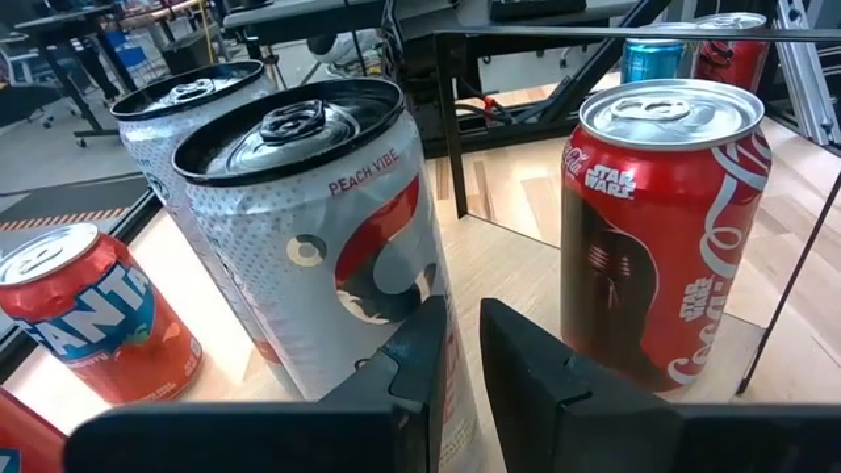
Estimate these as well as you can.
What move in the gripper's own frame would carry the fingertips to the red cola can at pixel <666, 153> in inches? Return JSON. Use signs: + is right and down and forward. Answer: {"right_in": 2.4, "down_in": -1.5, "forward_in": 1.2}
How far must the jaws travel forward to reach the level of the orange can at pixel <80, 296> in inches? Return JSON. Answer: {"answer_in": 4.4}
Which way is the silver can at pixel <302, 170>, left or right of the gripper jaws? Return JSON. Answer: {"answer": "left"}
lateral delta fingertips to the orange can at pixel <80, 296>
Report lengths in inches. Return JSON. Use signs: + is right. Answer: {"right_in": -7.9}
